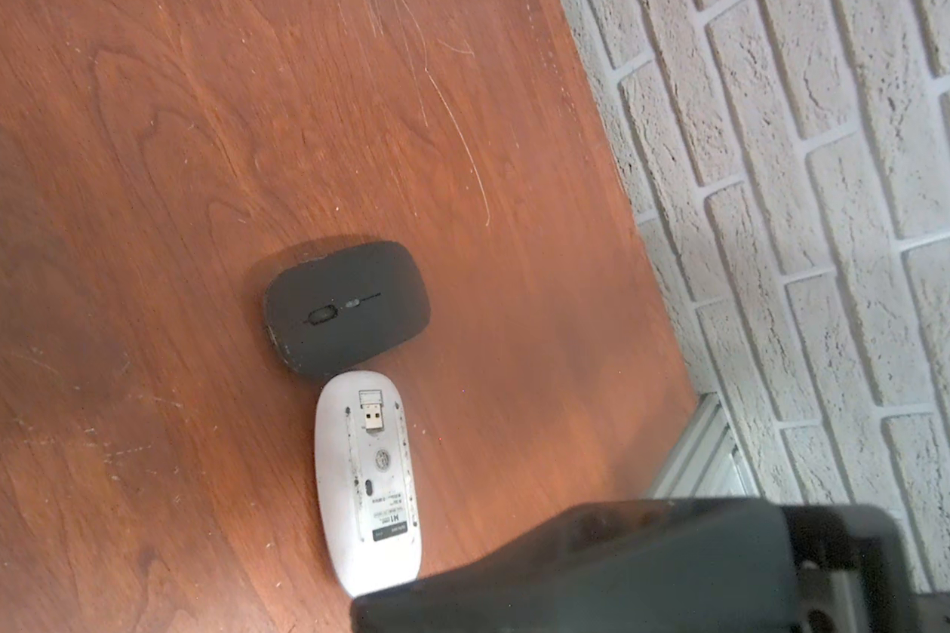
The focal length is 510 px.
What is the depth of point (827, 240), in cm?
50.0
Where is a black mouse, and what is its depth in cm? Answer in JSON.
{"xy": [345, 306], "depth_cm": 27.9}
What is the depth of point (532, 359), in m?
0.409
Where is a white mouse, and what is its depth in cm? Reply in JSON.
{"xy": [360, 441], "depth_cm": 26.4}
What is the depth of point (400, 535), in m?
0.268
